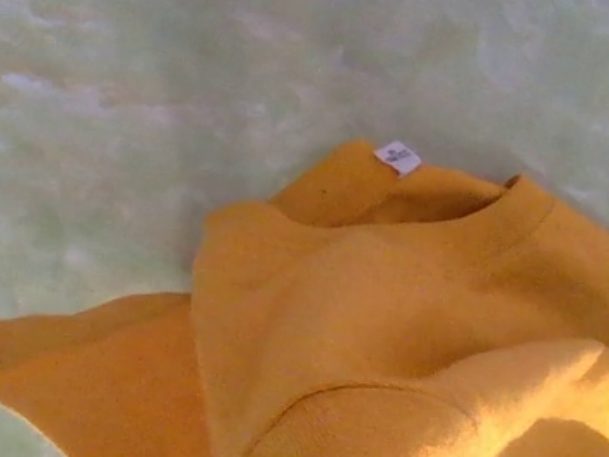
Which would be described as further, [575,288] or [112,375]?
[575,288]

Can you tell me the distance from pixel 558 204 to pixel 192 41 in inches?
6.58

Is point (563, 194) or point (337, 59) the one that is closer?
point (337, 59)

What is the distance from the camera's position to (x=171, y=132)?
0.867 feet

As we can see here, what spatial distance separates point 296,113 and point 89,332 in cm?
11.9

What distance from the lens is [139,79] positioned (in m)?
0.259

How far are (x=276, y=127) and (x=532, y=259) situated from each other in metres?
0.118

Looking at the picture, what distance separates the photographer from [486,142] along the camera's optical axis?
1.012 feet

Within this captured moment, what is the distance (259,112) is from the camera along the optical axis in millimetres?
275

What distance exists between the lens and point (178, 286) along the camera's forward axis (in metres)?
0.268

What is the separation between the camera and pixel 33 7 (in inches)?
9.71

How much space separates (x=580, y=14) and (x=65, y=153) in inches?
9.47

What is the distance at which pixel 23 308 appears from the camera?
9.85 inches

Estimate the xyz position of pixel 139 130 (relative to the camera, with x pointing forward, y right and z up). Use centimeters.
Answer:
(26.0, -6.3, 3.7)

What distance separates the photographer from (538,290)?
273mm

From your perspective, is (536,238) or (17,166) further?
(536,238)

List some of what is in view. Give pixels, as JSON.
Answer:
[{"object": "orange shirt", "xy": [440, 302]}]

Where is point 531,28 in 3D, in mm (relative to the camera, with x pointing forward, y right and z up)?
(313, 104, 91)
